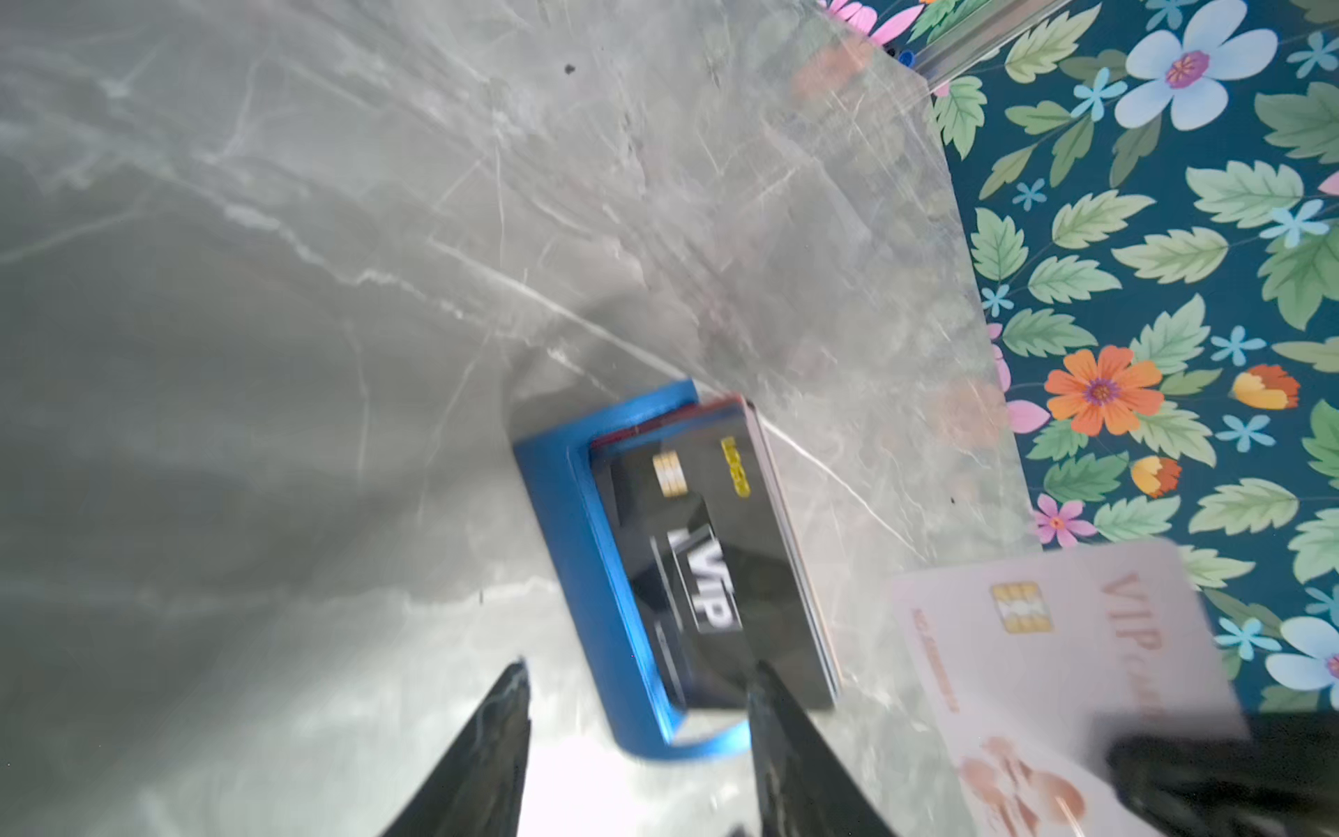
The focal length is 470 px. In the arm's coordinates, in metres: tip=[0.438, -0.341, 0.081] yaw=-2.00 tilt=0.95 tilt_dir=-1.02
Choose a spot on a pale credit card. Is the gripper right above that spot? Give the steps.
Pale credit card: pixel (1072, 674)
Where the gripper would land: (523, 643)
Gap right in the picture ≈ 0.073 m
Gap up in the picture ≈ 0.001 m
Picture right, in the arm's axes = (cos(yaw), sin(yaw)) = (cos(-2.00), sin(-2.00)) = (-0.416, -0.909)
Picture up, in the arm's axes = (-sin(yaw), cos(yaw)) = (0.909, -0.416)
Move = gap right × picture right + gap up × picture up = 0.073 × (-0.416, -0.909) + 0.001 × (0.909, -0.416) = (-0.029, -0.067) m
Target = tip + move = (0.438, -0.341) + (-0.029, -0.067) = (0.409, -0.408) m
Distance to move = √((-0.029)² + (-0.067)²) = 0.073 m
Lined up (within 0.02 m)? 0.073 ≥ 0.02, so no
